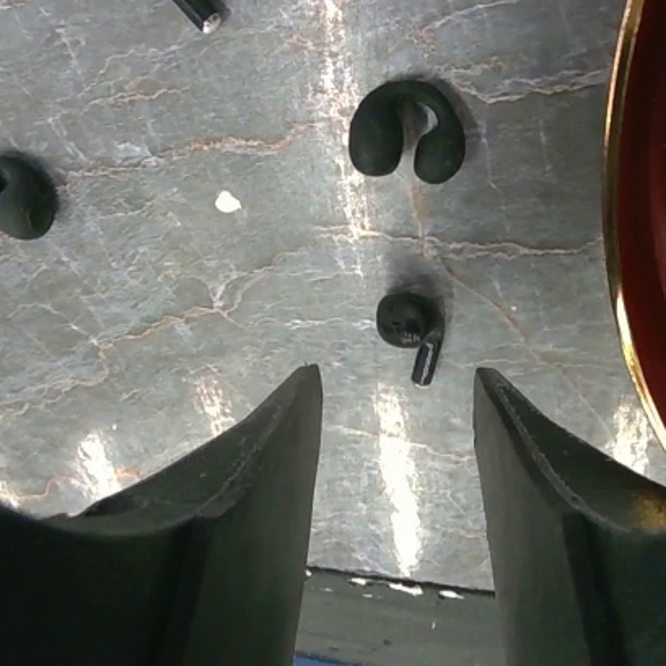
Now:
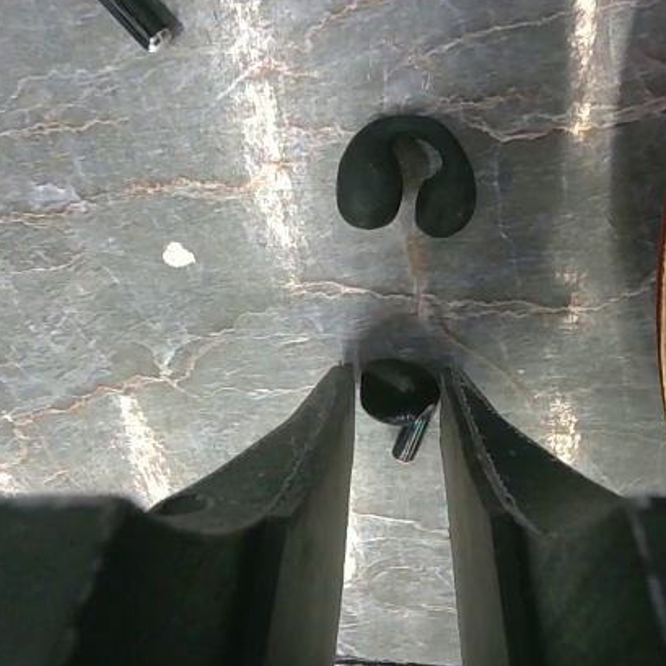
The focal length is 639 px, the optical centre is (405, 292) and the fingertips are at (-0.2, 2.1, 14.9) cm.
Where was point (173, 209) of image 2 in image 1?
[223, 163]
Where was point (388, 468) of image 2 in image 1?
[402, 394]
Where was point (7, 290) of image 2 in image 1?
[95, 232]
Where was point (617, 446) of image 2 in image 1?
[602, 380]
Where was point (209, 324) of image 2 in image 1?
[252, 262]
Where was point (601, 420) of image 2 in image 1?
[586, 355]
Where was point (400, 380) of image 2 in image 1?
[410, 309]
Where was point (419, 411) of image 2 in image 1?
[426, 333]
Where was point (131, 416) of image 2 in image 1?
[190, 342]
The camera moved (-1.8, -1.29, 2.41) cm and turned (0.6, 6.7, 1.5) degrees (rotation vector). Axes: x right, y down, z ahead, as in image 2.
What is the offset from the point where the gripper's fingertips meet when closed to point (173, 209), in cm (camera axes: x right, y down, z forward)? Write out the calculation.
Match in image 1: (223, 163)
Lens distortion: small
With the camera's turn undone = (223, 163) rotated by (-0.6, -6.7, -1.5) degrees = (136, 171)
Shift in y = 171 − 209 = -38 px
Pixels from centre = 171 − 292 = -121 px
Depth = (focal length × move down − pixels from centre × move ahead) / shift = (639 × (-1.29) − (-121) × 2.41) / (-38) = (-824.31 − (-291.61)) / (-38) = -532.7 / (-38) = 14.0 cm
Right of the camera = (x − centre x) × depth / focal length = (173 − 405) × 14.0 / 639 = -5.1 cm
Down from the camera = (y − centre y) × depth / focal length = (209 − 292) × 14.0 / 639 = -1.8 cm
From the fingertips = (right, down, depth) − fingertips = (-5.1, -1.8, 14.0) − (-0.2, 2.1, 14.9) = (-4.9, -3.9, -0.9) cm
Between the fingers? no
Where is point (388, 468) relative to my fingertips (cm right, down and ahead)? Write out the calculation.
Match in image 1: (402, 394)
Lens distortion: small
With the camera's turn undone = (402, 394) rotated by (-0.6, -6.7, -1.5) degrees = (330, 403)
Shift in y = 403 − 468 = -65 px
Pixels from centre = 403 − 292 = 111 px
Depth = (focal length × move down − pixels from centre × move ahead) / shift = (639 × (-1.29) − 111 × 2.41) / (-65) = (-824.31 − 267.51) / (-65) = -1091.82 / (-65) = 16.8 cm
Right of the camera = (x − centre x) × depth / focal length = (388 − 405) × 16.8 / 639 = -0.4 cm
Down from the camera = (y − centre y) × depth / focal length = (468 − 292) × 16.8 / 639 = 4.6 cm
From the fingertips = (right, down, depth) − fingertips = (-0.4, 4.6, 16.8) − (-0.2, 2.1, 14.9) = (-0.2, 2.5, 1.9) cm
Between the fingers? no
